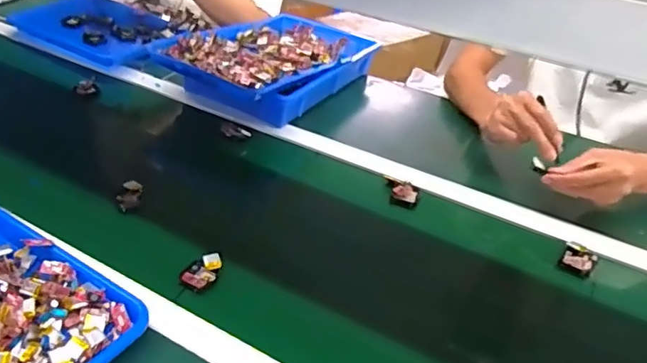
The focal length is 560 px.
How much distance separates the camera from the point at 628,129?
106.3 centimetres

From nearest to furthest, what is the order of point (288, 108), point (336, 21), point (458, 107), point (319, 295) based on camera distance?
point (319, 295), point (288, 108), point (458, 107), point (336, 21)

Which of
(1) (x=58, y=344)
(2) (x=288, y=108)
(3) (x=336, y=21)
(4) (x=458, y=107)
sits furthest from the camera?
(3) (x=336, y=21)

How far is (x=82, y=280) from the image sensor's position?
564 millimetres

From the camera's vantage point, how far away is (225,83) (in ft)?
2.870

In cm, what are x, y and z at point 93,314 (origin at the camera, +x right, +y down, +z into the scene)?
(-23.6, 13.7, 54.1)

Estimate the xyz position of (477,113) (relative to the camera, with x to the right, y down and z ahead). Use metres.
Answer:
(0.247, -0.111, 1.007)

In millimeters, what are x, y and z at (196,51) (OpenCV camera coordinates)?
(-215, -217, 929)

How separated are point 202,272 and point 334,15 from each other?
2162 millimetres

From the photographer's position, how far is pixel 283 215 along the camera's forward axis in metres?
0.828

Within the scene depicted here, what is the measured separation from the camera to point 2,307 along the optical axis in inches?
20.22

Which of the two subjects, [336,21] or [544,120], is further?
[336,21]

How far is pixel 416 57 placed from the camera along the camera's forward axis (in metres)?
2.574

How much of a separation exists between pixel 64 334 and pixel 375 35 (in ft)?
7.878

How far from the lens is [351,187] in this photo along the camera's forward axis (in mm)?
834

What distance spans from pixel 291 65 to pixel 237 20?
29.5 centimetres

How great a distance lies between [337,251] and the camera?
2.749 ft

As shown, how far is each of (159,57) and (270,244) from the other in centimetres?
35.6

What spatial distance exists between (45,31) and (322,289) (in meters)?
0.779

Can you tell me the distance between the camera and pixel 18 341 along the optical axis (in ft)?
1.614

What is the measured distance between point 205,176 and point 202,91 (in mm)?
189

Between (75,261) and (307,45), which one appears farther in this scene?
(307,45)
